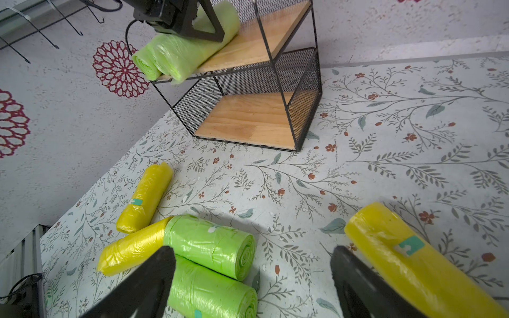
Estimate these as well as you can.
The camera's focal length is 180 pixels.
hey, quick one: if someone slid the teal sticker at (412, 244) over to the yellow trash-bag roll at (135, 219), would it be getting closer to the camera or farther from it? farther
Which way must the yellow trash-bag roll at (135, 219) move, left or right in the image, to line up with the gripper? right
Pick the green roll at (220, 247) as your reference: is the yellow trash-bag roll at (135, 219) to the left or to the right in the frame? left
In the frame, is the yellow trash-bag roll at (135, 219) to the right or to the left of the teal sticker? left
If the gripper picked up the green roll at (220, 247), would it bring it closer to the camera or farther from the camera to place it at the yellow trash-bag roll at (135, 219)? farther
